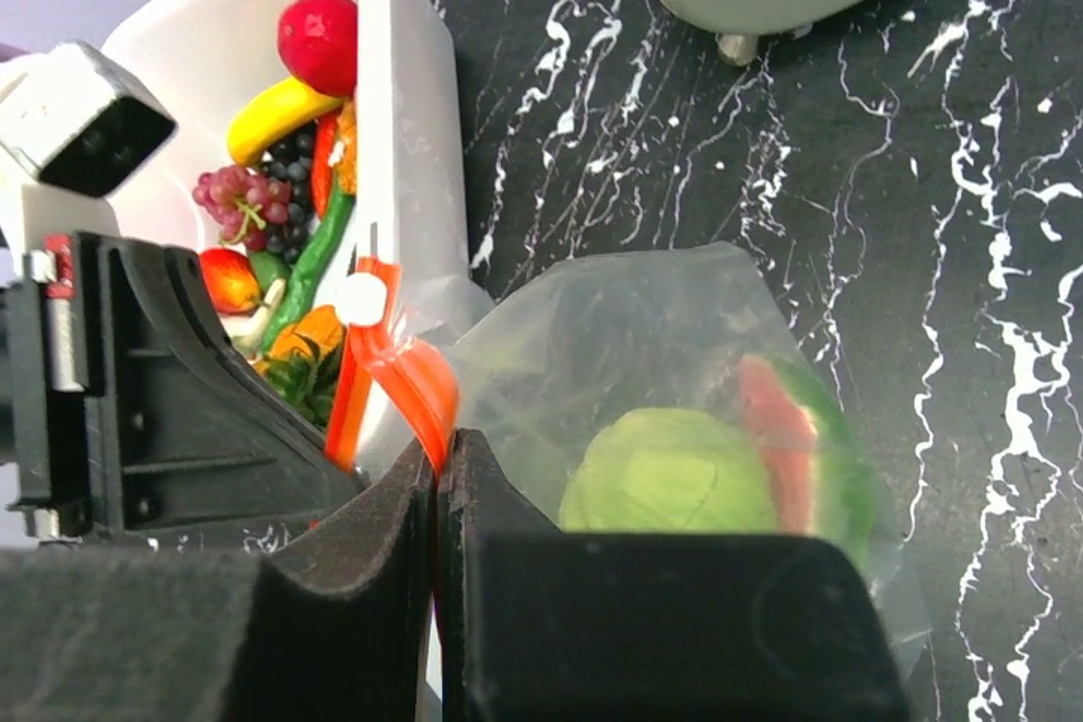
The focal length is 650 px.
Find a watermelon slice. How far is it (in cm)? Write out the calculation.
Location: (813, 455)
Opposite edges: (769, 472), (857, 440)
Size in the image = sqrt((857 - 769)^2 + (472 - 440)^2) = 94 px
Real size: about 4.5 cm
Depth = focal length * real size / size in the image = 650 * 4.5 / 94 = 31.1 cm
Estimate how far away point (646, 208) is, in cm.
41.9
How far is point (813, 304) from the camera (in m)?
0.353
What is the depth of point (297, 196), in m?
0.560
